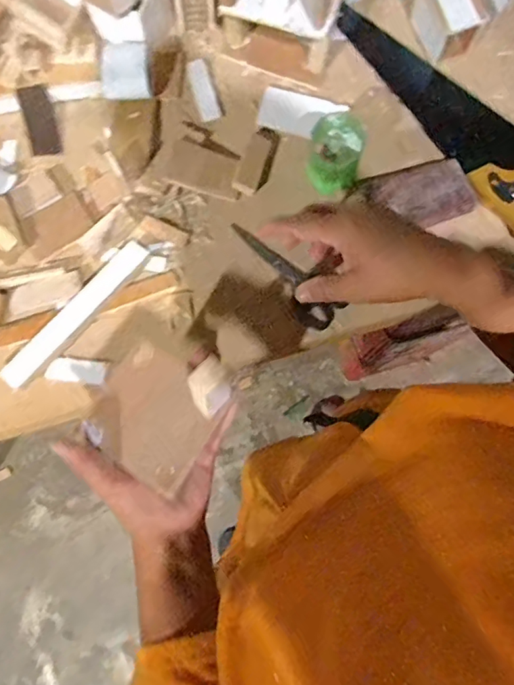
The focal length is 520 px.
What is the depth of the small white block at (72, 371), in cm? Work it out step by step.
Edges: (47, 367), (106, 375)
True size ≈ 6.5 cm
Size in pixels = √((106 - 47)² + (375 - 367)²) = 60 px
Depth = focal length × true size / size in pixels = 520 × 6.5 / 60 = 56.3 cm
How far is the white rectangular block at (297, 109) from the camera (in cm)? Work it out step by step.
Edges: (265, 89), (348, 110)
True size ≈ 10.2 cm
Size in pixels = √((348 - 265)² + (110 - 89)²) = 86 px
Depth = focal length × true size / size in pixels = 520 × 10.2 / 86 = 61.7 cm
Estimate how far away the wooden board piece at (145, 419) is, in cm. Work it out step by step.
Edges: (185, 362), (121, 466)
True size ≈ 10.5 cm
Size in pixels = √((185 - 121)² + (466 - 362)²) = 122 px
Depth = focal length × true size / size in pixels = 520 × 10.5 / 122 = 44.8 cm
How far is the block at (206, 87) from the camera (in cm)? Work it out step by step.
Edges: (193, 60), (214, 121)
True size ≈ 7.8 cm
Size in pixels = √((214 - 193)² + (121 - 60)²) = 65 px
Depth = focal length × true size / size in pixels = 520 × 7.8 / 65 = 62.4 cm
